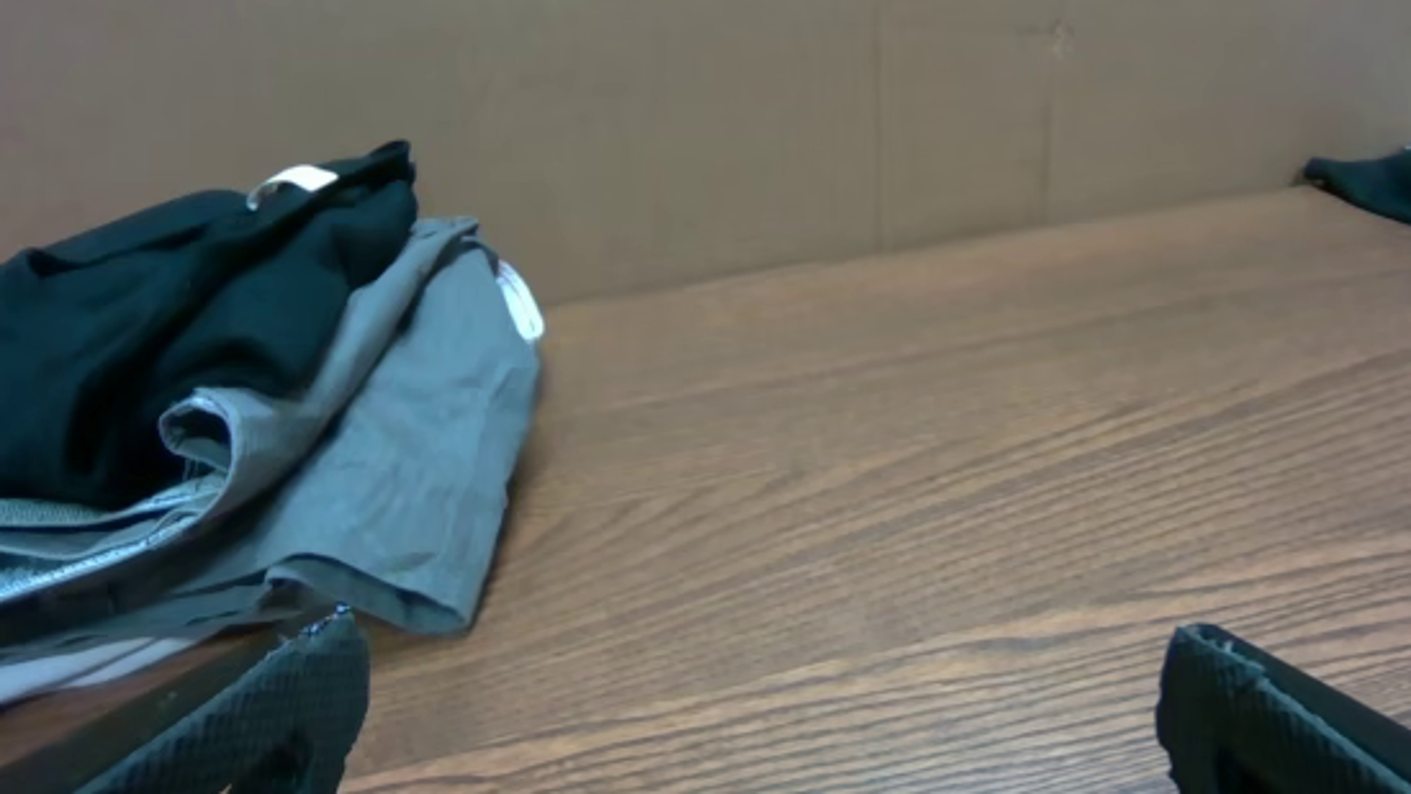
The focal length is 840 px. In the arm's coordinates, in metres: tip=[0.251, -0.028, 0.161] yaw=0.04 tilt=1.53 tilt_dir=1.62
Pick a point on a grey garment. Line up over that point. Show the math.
Grey garment: at (242, 435)
Going straight down, the gripper lands: below the image
Gap right in the image ≈ -0.182 m
Gap up in the image ≈ 0.163 m
Image right, in the arm's axes = (cos(yaw), sin(yaw)) = (cos(0.04), sin(0.04)) = (0.999, 0.040)
Image up, in the arm's axes = (-sin(yaw), cos(yaw)) = (-0.040, 0.999)
Move = gap right × image right + gap up × image up = -0.182 × (0.999, 0.040) + 0.163 × (-0.040, 0.999) = (-0.188, 0.156) m
New position = tip + move = (0.251, -0.028) + (-0.188, 0.156) = (0.063, 0.128) m
Distance to move = √((-0.188)² + 0.156²) = 0.244 m
Lined up to begin with (within 0.02 m)? 0.244 ≥ 0.02, so no
